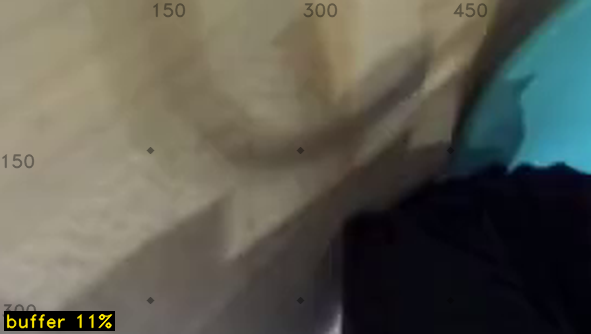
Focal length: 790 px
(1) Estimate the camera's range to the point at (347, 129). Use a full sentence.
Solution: The photo places the point at (347, 129) at a depth of 13.5 centimetres.
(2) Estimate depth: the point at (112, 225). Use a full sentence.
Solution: In camera coordinates, the point at (112, 225) has a depth of 9.4 centimetres.
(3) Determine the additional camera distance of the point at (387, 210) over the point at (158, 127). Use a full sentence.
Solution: Relative to the camera, the point at (387, 210) is deeper than the point at (158, 127) by 7.1 centimetres.
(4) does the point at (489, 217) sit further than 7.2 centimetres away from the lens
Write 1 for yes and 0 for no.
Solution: 1
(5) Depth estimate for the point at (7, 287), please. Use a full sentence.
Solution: The point at (7, 287) sits 8.4 centimetres from the camera.
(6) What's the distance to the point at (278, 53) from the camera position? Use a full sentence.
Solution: From the viewpoint of this photo, the point at (278, 53) is 10.5 centimetres away.
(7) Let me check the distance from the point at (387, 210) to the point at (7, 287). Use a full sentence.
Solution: The actual distance between the point at (387, 210) and the point at (7, 287) is close to 9.2 centimetres.
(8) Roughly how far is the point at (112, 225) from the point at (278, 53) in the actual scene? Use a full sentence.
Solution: The 3D distance between the point at (112, 225) and the point at (278, 53) comes to 3.1 centimetres.
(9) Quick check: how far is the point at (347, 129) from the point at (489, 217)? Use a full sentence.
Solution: The estimated distance from the point at (489, 217) to the point at (347, 129) is 5.0 centimetres.
